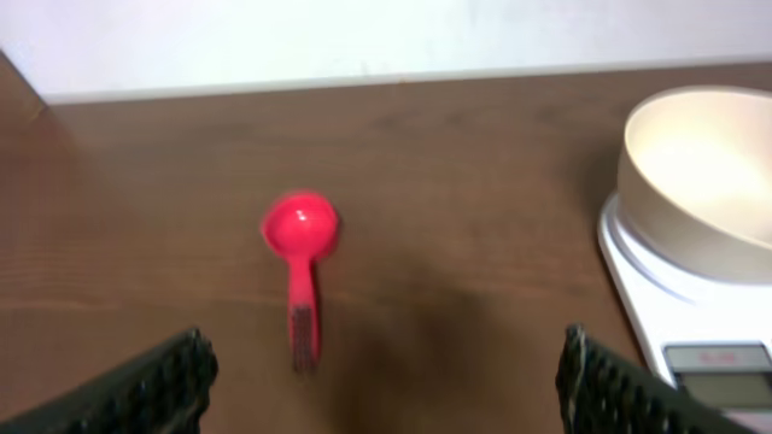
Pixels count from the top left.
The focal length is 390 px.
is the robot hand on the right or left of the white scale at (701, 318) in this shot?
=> left
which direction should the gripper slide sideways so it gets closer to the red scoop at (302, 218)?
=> left
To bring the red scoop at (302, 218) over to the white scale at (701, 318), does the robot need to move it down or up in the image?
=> down
